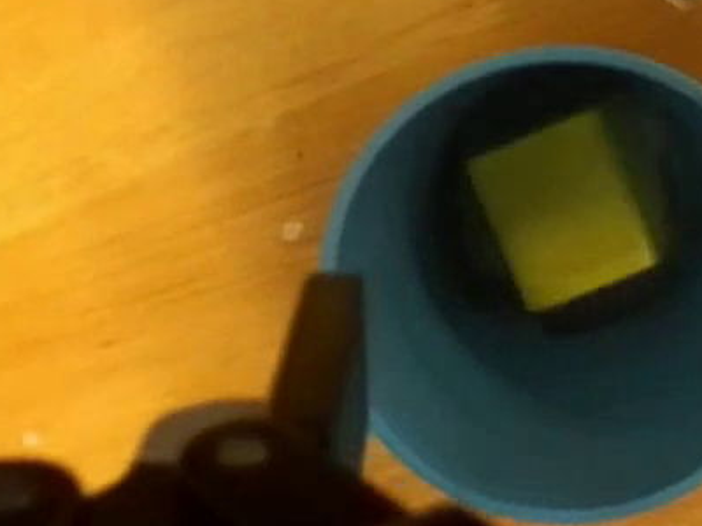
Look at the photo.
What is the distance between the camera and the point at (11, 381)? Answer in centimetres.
33.0 cm
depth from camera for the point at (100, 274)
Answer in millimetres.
319 mm
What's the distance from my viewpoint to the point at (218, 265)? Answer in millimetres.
313 mm
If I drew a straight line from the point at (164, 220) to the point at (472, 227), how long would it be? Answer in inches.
2.9 in
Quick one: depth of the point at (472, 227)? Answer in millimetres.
300 mm
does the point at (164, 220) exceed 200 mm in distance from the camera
yep
